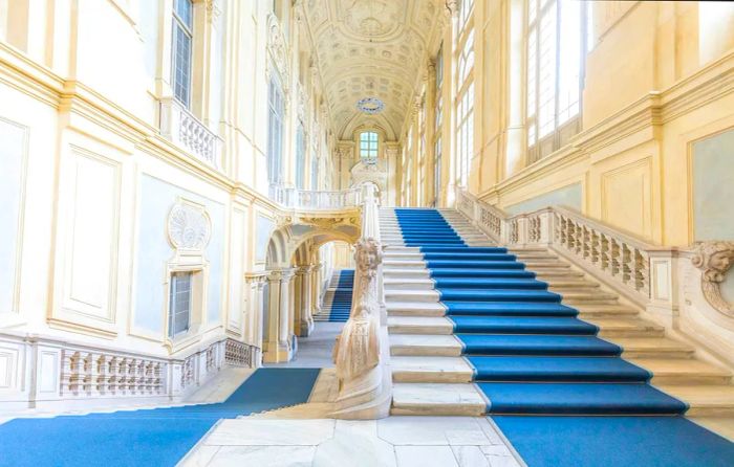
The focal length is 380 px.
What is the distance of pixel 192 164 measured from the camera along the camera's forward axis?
250 inches

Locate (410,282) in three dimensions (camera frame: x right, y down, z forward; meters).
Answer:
(0.62, 0.69, 5.37)

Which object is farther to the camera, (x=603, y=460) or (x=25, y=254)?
(x=25, y=254)

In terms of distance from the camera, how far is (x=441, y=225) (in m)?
10.6

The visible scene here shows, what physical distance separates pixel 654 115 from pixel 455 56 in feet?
42.4

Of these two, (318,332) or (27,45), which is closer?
(27,45)

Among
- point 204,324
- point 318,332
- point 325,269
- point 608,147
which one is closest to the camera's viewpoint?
point 608,147

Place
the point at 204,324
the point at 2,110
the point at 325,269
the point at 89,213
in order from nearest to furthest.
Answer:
the point at 2,110 < the point at 89,213 < the point at 204,324 < the point at 325,269

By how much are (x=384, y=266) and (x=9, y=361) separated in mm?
4469

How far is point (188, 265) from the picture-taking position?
21.1 feet

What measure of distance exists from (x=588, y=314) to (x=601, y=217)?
1709mm

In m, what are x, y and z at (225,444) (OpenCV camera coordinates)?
(-0.89, 1.33, 2.39)

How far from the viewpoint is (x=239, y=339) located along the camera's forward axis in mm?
8805

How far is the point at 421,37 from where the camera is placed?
2033cm

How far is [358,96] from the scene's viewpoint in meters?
28.9

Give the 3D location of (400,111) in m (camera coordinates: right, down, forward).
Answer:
(2.60, -9.61, 29.78)

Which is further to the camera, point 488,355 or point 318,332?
point 318,332

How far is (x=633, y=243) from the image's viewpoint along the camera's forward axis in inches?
178

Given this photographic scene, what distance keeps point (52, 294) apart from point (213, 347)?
3925 millimetres

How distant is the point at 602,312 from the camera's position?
457cm

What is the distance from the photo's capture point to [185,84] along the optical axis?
735cm

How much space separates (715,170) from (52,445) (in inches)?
227

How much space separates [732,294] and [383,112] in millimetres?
29771
